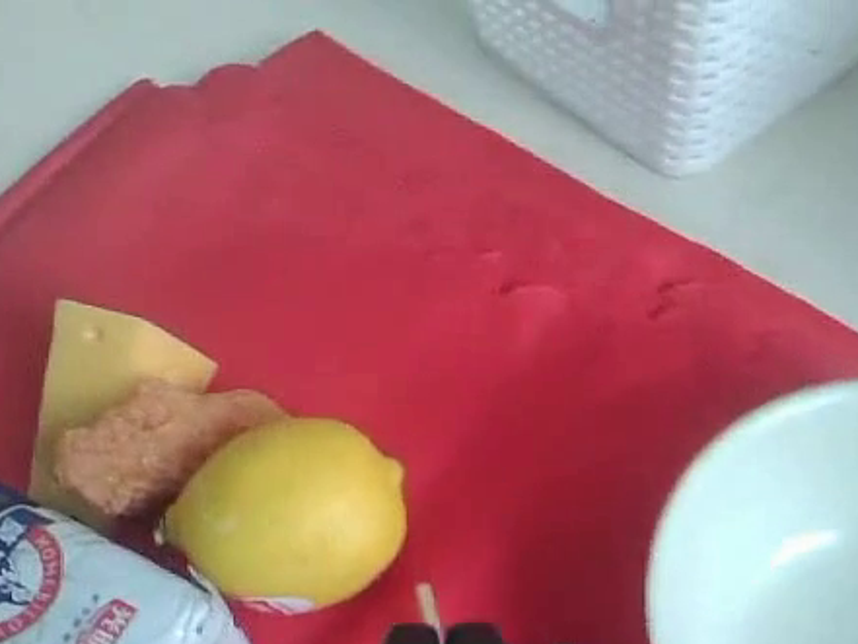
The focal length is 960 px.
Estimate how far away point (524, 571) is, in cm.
28.7
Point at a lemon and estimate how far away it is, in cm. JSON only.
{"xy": [290, 520], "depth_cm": 25.2}
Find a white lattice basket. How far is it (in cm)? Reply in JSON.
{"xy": [679, 78], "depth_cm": 31.7}
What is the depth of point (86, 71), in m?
0.44
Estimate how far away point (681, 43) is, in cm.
30.3
